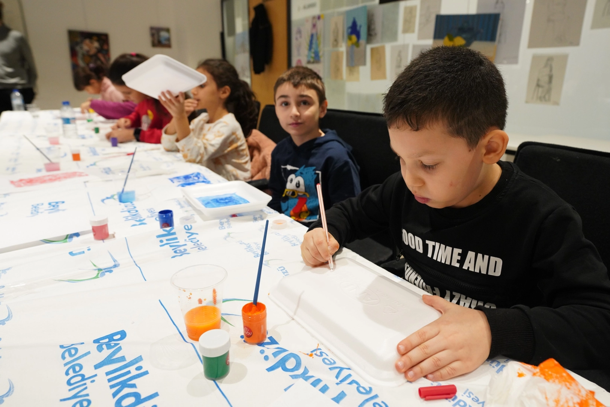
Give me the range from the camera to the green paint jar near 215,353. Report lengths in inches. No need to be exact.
Maybe 17 inches.

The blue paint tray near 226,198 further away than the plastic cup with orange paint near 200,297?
Yes.

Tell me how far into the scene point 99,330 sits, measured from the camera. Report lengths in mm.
Its depth is about 501 millimeters.

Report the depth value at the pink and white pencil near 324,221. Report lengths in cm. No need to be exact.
Maybe 64 centimeters.

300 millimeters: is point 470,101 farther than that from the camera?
Yes.

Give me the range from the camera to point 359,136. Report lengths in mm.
1205 millimeters, roughly.

